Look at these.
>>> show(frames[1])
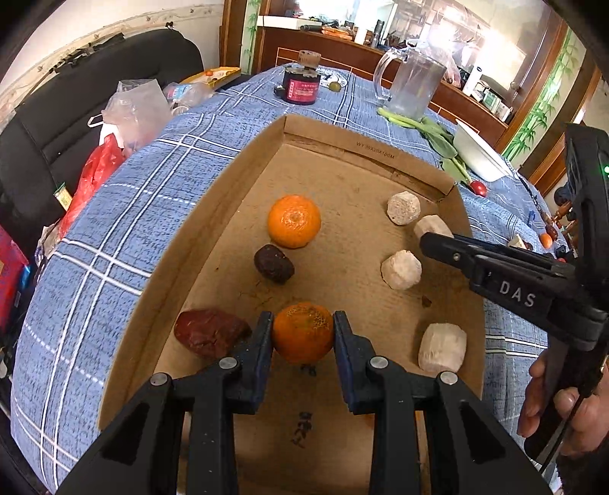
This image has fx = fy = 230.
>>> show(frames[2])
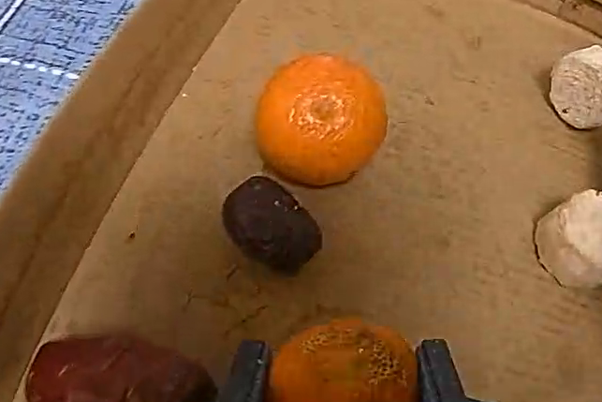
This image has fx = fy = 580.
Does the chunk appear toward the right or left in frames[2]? right
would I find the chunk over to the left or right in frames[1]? right
